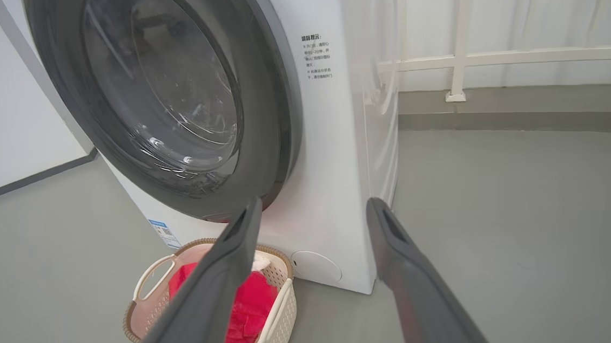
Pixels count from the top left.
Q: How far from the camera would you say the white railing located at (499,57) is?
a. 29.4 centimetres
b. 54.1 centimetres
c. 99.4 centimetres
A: c
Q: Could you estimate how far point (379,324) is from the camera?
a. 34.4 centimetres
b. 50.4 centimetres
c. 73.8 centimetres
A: b
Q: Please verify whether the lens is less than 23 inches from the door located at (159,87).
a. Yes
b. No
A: a
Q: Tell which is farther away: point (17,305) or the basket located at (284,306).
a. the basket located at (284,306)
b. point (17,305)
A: b
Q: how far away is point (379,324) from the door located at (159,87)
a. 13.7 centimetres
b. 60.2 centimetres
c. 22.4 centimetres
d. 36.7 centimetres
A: b
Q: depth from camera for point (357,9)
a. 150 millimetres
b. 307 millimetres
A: b
